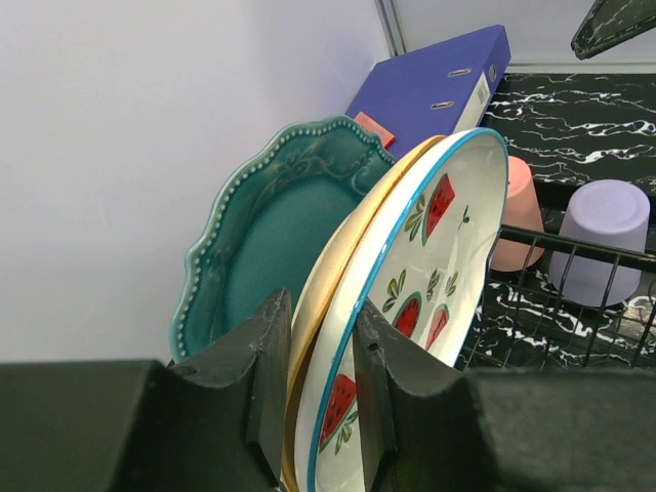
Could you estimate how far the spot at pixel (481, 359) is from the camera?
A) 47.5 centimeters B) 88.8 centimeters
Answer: A
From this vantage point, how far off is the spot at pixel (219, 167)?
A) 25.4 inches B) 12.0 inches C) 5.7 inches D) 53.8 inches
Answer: A
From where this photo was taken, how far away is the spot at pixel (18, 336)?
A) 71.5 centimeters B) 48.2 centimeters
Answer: B
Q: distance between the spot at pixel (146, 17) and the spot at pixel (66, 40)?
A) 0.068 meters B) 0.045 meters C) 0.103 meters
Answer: C
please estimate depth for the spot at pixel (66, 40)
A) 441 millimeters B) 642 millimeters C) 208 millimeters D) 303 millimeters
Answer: A
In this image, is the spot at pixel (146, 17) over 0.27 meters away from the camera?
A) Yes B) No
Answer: A
